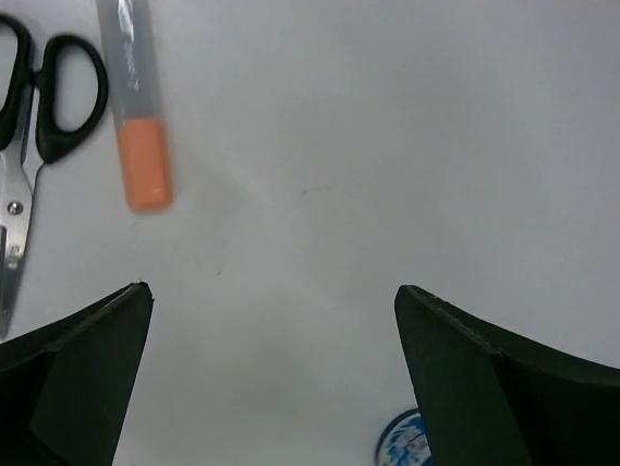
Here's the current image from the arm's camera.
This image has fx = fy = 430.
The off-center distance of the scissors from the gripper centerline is 124 mm left.
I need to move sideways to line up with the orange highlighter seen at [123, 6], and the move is 72 mm left.
